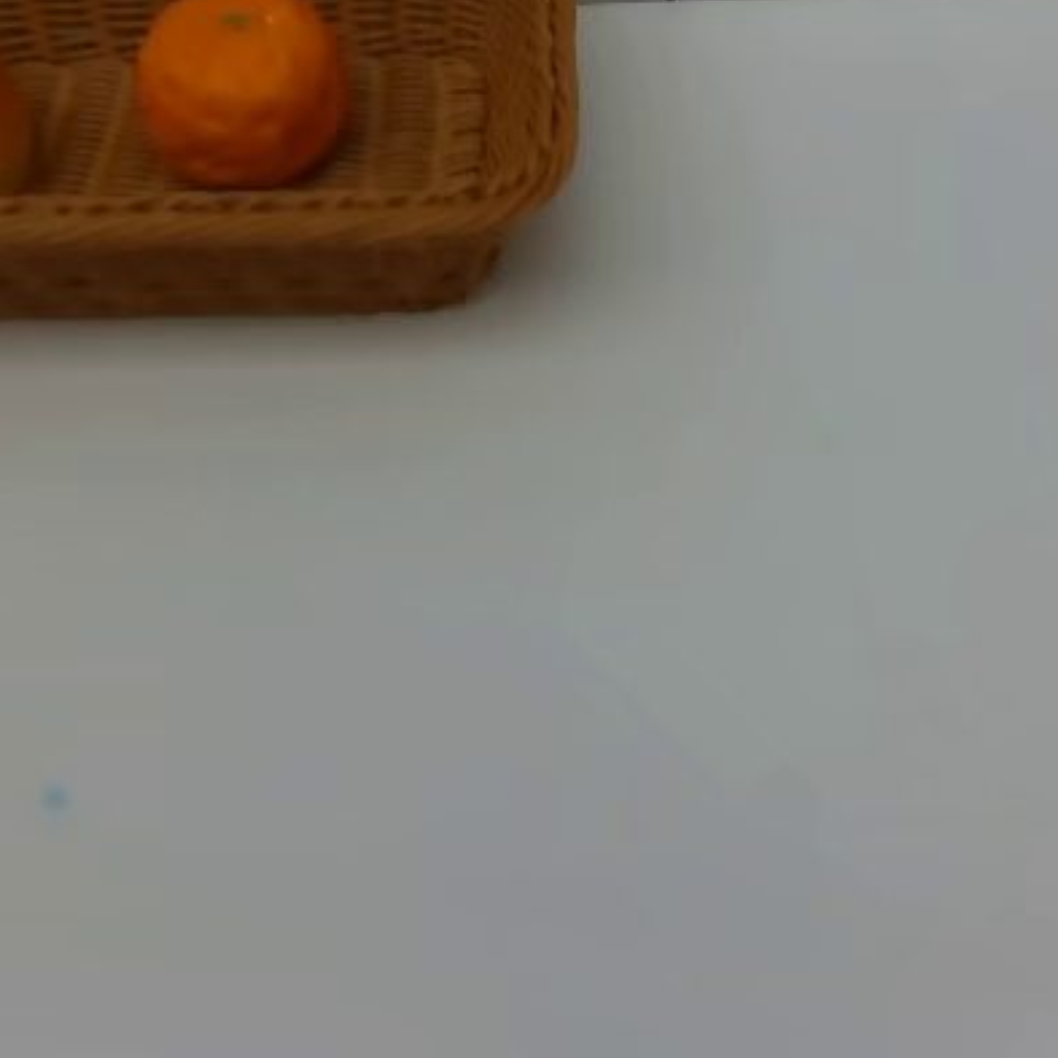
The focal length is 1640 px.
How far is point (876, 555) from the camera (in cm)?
47.3
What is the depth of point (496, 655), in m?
0.454
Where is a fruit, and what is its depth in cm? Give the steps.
Position in the image: (243, 74)
Opposite edges: (135, 86), (345, 86)
Span in the image = 345 - 135 = 210 px
Real span ~ 7.1 cm
Distance from the camera = focal length * real span / span in the image = 1640 * 7.1 / 210 = 55.4 cm
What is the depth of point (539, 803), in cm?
42.1
